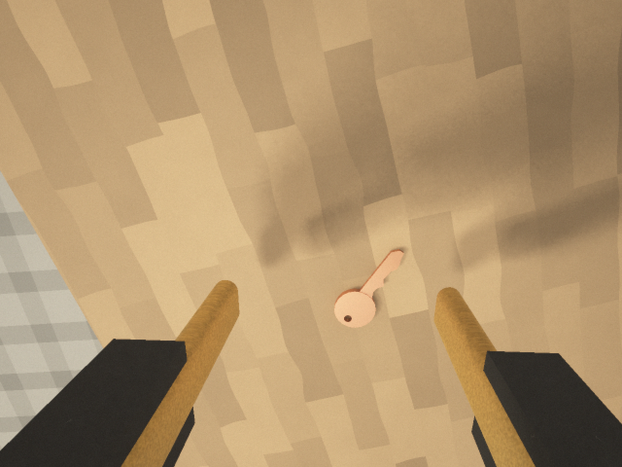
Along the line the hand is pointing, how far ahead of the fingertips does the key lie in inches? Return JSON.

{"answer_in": 1.2}

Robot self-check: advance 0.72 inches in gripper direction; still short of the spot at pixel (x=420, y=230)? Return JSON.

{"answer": true}

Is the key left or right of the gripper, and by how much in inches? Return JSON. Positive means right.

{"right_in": 0.5}

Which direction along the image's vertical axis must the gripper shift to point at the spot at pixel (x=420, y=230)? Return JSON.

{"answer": "up"}

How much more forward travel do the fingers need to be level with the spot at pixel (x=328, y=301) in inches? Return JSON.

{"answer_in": 1.3}

